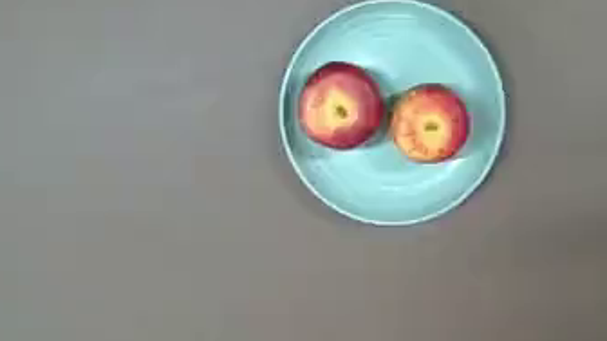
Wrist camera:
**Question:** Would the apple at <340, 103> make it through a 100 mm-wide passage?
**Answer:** Yes

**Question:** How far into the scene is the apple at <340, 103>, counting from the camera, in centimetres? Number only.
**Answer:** 57.3

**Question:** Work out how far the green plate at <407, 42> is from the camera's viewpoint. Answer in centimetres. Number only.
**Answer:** 62.8

